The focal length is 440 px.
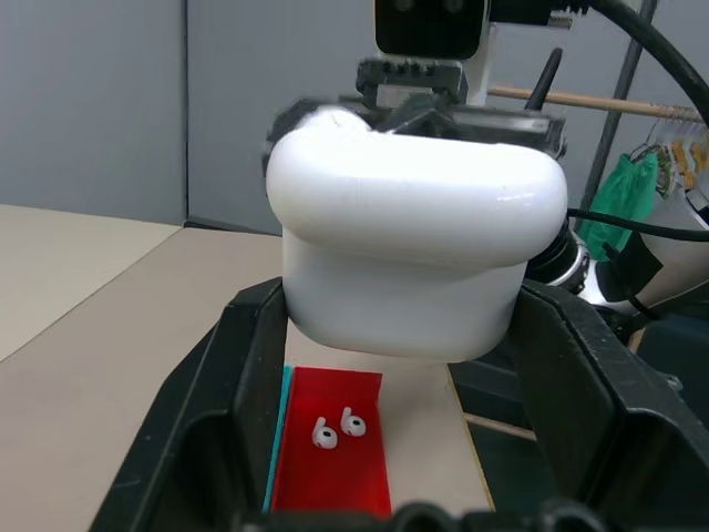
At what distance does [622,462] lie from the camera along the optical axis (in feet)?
0.20

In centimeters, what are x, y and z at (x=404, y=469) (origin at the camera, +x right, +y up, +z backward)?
(3.4, -13.4, -29.0)

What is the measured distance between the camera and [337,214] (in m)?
0.07

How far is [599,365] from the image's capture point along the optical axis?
0.208 feet

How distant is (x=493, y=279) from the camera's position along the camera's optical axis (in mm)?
83

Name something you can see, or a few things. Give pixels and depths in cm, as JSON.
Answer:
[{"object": "case", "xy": [417, 244], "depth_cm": 7.4}]

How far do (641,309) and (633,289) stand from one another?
0.050 feet

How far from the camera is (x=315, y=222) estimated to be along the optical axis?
7.4 centimetres

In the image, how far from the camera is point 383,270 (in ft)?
0.28

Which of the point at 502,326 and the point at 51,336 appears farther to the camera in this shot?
the point at 51,336

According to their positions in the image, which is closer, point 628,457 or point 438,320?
point 628,457

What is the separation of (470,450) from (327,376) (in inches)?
4.67

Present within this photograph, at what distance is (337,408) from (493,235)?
296mm

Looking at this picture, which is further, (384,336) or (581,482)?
(384,336)

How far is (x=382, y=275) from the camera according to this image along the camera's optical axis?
0.09 metres

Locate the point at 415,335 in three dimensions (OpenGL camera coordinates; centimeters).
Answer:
(1.3, -1.4, -9.2)

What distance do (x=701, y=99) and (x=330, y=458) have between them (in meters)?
0.27

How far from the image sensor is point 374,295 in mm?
88
